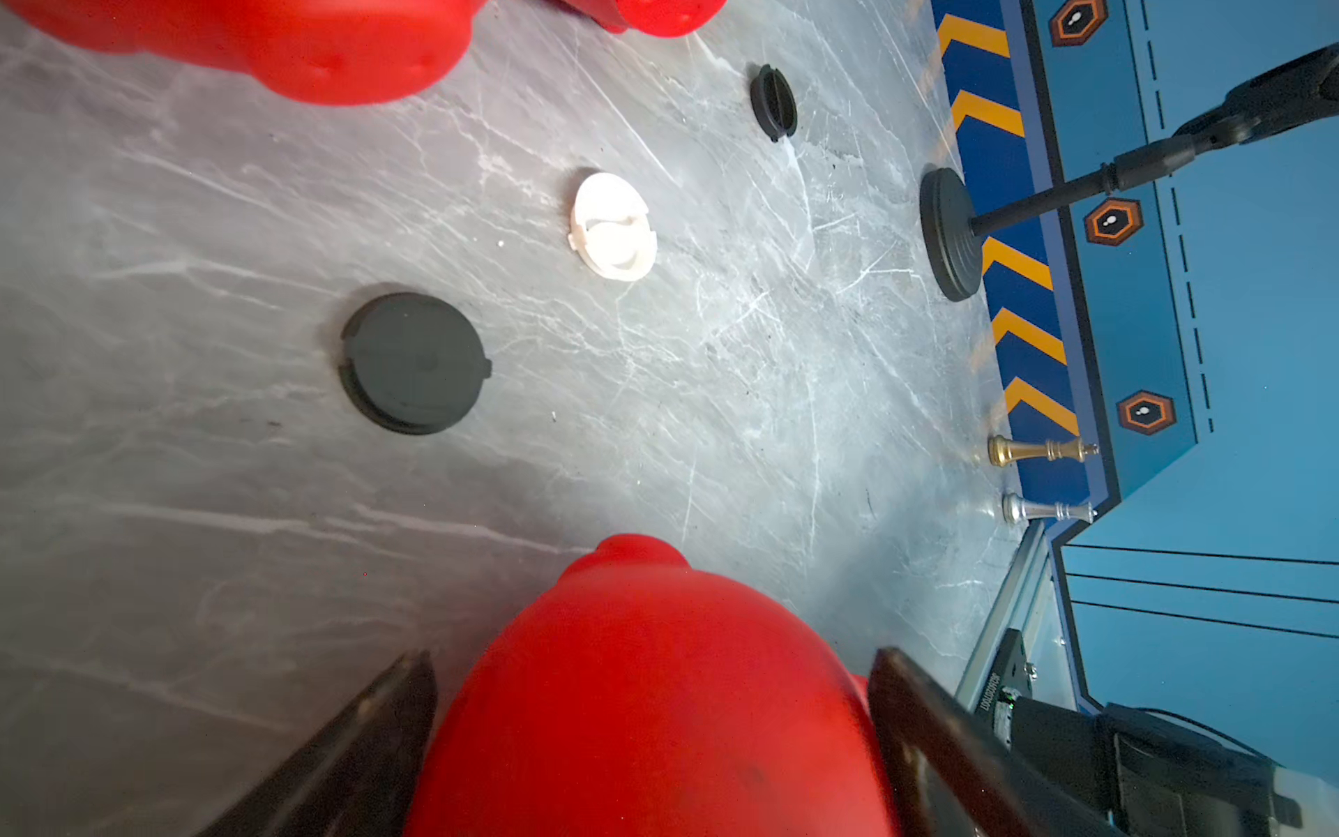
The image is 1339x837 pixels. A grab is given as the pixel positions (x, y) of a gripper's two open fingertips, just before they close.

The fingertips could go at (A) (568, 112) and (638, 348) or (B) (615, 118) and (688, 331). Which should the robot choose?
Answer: A

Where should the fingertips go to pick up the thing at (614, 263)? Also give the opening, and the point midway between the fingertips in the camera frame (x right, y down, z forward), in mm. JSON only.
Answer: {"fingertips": [[563, 151], [648, 307]], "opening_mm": 58, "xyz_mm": [-17, -61, 171]}

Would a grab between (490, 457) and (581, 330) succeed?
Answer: No

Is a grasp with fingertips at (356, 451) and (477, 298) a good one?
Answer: Yes

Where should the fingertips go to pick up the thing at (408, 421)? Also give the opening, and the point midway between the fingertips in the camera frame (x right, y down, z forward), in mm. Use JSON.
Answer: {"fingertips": [[305, 445], [497, 296]], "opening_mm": 61, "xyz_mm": [-63, -12, 123]}

